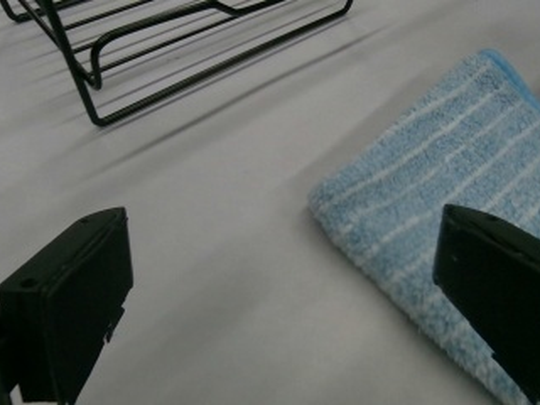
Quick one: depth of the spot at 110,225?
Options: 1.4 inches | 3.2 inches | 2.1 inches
3.2 inches
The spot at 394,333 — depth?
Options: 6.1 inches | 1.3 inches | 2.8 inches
6.1 inches
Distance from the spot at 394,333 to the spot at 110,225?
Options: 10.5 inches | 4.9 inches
4.9 inches
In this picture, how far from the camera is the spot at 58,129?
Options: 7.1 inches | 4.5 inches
7.1 inches
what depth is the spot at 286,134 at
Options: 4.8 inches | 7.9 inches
7.9 inches
